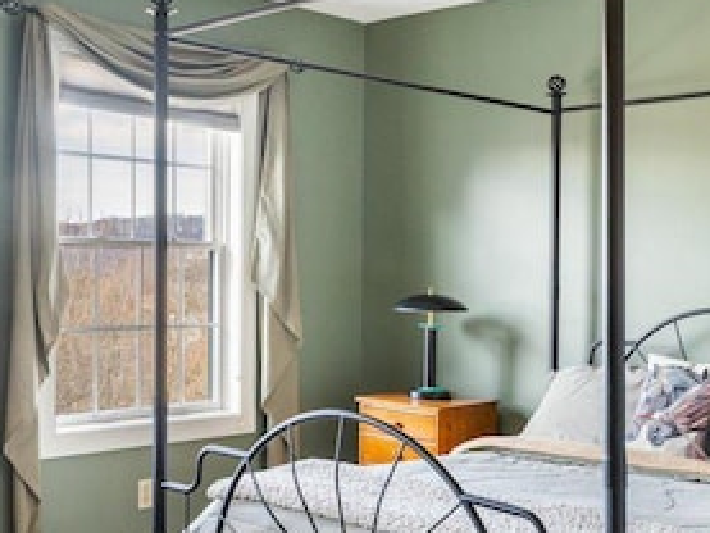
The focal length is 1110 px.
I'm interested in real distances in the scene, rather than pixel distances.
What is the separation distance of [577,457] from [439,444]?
3.16 ft

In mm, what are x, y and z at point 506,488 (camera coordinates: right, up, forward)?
(421, -625, 3186)

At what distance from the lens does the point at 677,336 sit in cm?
438

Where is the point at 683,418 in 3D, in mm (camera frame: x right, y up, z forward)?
(1021, -479, 3605)

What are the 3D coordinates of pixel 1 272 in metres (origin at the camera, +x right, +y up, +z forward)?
(-1.28, -0.02, 3.93)

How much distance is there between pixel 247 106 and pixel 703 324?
2087 mm

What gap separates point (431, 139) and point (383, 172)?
1.05ft

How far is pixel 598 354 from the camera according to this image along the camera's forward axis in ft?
15.3

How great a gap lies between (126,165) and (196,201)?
17.3 inches

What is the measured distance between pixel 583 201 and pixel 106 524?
2332 mm

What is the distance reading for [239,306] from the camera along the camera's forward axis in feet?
16.1

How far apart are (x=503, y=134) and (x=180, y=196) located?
1432mm

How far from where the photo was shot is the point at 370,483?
3020 millimetres

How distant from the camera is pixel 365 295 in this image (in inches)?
214

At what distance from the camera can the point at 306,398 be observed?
5.14 m

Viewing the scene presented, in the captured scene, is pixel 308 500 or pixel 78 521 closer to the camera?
pixel 308 500

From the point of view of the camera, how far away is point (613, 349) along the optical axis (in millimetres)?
2082

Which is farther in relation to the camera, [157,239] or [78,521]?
[78,521]

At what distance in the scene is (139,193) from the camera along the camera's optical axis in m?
4.51

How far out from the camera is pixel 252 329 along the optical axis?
4.92 meters

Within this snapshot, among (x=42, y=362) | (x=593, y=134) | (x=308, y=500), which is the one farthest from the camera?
(x=593, y=134)

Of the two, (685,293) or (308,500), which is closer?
(308,500)

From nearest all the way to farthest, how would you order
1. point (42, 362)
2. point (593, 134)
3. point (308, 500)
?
point (308, 500) < point (42, 362) < point (593, 134)
